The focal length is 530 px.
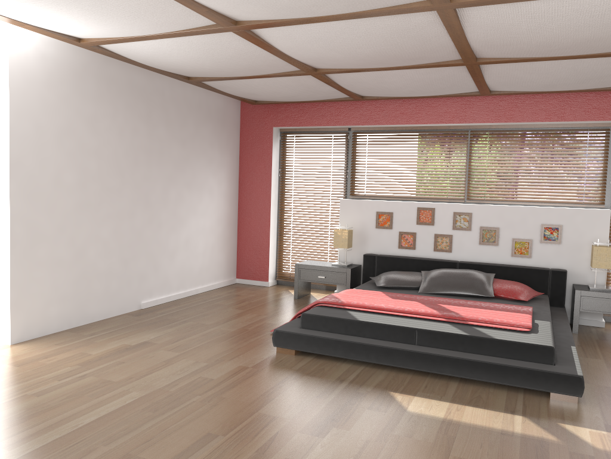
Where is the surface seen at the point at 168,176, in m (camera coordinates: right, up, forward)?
(-1.50, 0.58, 5.79)

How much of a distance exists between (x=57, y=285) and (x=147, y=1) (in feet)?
8.54

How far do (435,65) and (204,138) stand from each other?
9.95 ft

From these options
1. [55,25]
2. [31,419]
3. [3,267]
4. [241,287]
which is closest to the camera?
[31,419]

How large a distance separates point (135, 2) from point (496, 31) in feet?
7.40

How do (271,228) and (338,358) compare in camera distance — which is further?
(271,228)

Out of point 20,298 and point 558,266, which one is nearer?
point 20,298

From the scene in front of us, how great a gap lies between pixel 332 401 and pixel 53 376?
1857 millimetres

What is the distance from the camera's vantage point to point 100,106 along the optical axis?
15.9 ft

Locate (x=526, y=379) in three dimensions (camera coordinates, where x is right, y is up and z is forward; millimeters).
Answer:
(1434, -970, 3432)

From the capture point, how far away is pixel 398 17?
329cm

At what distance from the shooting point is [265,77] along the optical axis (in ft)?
16.8

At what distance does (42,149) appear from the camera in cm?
431

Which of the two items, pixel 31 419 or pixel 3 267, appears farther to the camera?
pixel 3 267

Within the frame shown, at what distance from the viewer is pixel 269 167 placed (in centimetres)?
696

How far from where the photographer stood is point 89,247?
4827 millimetres

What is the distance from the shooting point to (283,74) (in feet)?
16.2

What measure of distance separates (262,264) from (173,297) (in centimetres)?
147

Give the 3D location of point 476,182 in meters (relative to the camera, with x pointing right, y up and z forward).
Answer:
(1.98, 0.54, 6.12)

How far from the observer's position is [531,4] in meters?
2.97

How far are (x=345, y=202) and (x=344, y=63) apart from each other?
7.73 feet

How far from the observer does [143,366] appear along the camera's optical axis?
3756mm

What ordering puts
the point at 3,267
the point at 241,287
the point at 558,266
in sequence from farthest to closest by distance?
1. the point at 241,287
2. the point at 558,266
3. the point at 3,267
